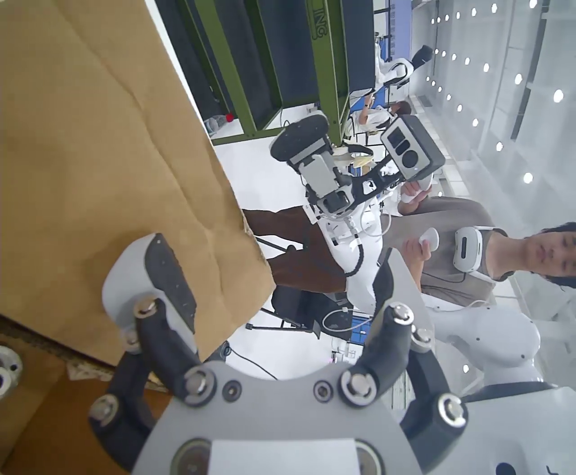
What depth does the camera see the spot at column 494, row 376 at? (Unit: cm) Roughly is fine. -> I'd say 35 cm.
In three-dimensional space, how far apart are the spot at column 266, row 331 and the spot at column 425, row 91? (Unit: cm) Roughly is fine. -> 781 cm
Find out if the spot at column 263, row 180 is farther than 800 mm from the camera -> Yes
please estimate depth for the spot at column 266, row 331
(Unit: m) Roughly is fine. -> Somewhere near 1.94 m.
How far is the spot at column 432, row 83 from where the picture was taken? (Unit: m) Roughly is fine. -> Around 5.73 m.
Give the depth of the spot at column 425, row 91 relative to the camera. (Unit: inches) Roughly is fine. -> 233 in or so.
